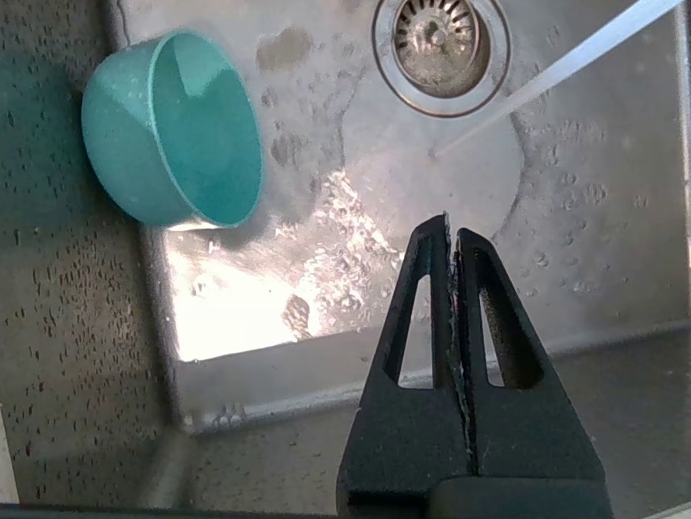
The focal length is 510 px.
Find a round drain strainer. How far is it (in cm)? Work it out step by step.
Pixel: (440, 42)
Endpoints: (374, 43), (507, 43)
Size in pixels = 507 - 374 = 133 px
Real size ≈ 9.4 cm
Depth = focal length × real size / size in pixels = 510 × 9.4 / 133 = 36.0 cm
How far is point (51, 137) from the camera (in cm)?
20.7
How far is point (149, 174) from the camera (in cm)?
23.0
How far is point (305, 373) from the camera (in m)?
0.327
